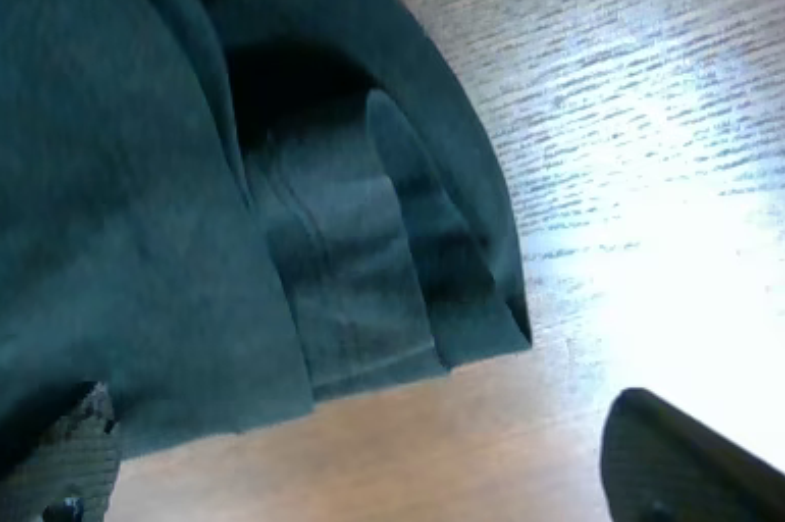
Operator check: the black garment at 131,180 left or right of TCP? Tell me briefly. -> I'd say left.
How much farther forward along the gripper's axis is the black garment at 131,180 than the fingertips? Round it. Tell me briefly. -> Approximately 6 cm.
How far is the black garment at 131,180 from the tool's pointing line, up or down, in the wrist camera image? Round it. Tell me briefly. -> Go 1 cm up.
